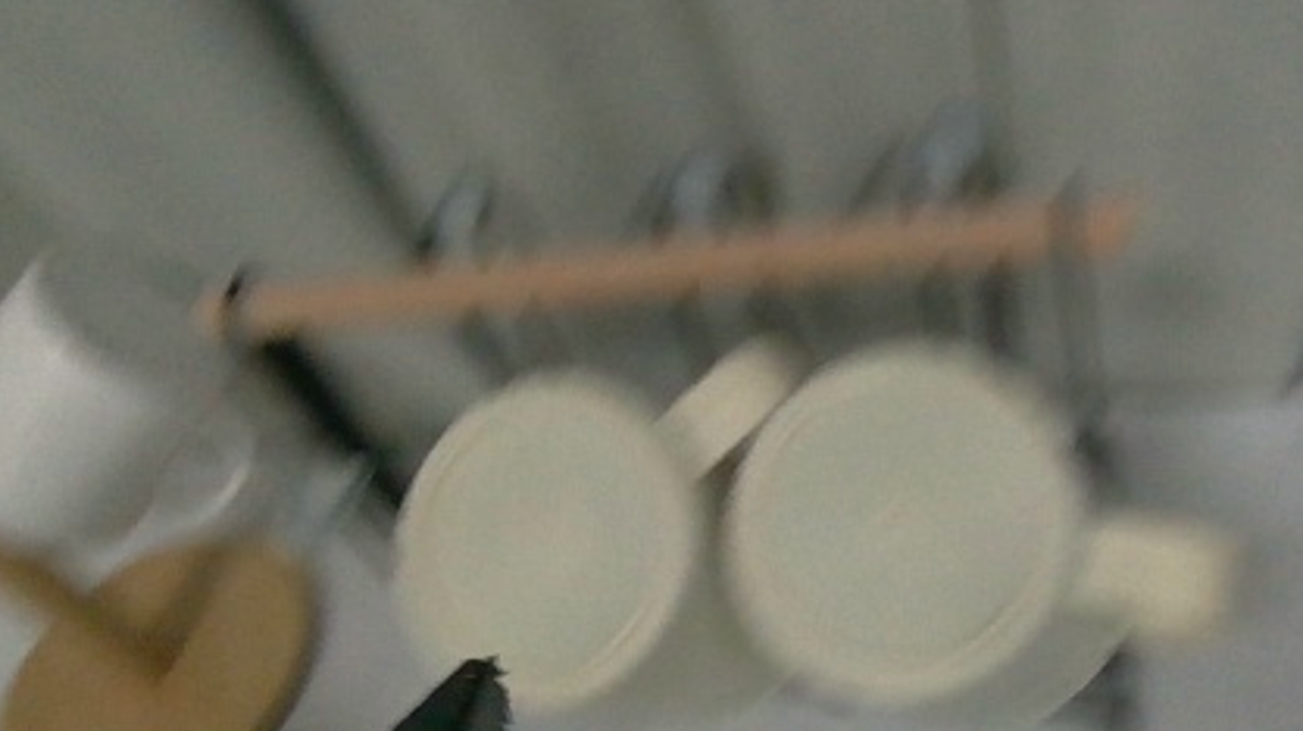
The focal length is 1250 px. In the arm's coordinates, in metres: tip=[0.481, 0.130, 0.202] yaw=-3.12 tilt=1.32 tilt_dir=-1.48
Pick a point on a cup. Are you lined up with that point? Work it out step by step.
Cup: pixel (554, 517)
Going straight down, the gripper lands: below the image
Offset right in the image ≈ -0.088 m
Offset up in the image ≈ 0.115 m
Image right, in the arm's axes = (cos(yaw), sin(yaw)) = (cos(-3.12), sin(-3.12)) = (-1.000, -0.022)
Image up, in the arm's axes = (-sin(yaw), cos(yaw)) = (0.022, -1.000)
Move = offset right × image right + offset up × image up = -0.088 × (-1.000, -0.022) + 0.115 × (0.022, -1.000) = (0.091, -0.113) m
New position = tip + move = (0.481, 0.130) + (0.091, -0.113) = (0.572, 0.017) m
Length of the move = √(0.091² + (-0.113)²) = 0.145 m
Lined up (within 0.02 m)? 0.145 ≥ 0.02, so no
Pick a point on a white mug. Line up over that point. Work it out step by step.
White mug: pixel (82, 429)
Going straight down, the gripper lands: below the image
Offset right in the image ≈ -0.242 m
Offset up in the image ≈ 0.179 m
Image right, in the arm's axes = (cos(yaw), sin(yaw)) = (cos(-3.12), sin(-3.12)) = (-1.000, -0.022)
Image up, in the arm's axes = (-sin(yaw), cos(yaw)) = (0.022, -1.000)
Move = offset right × image right + offset up × image up = -0.242 × (-1.000, -0.022) + 0.179 × (0.022, -1.000) = (0.246, -0.174) m
New position = tip + move = (0.481, 0.130) + (0.246, -0.174) = (0.727, -0.044) m
Length of the move = √(0.246² + (-0.174)²) = 0.301 m
Already lined up (within 0.02 m)? 0.301 ≥ 0.02, so no
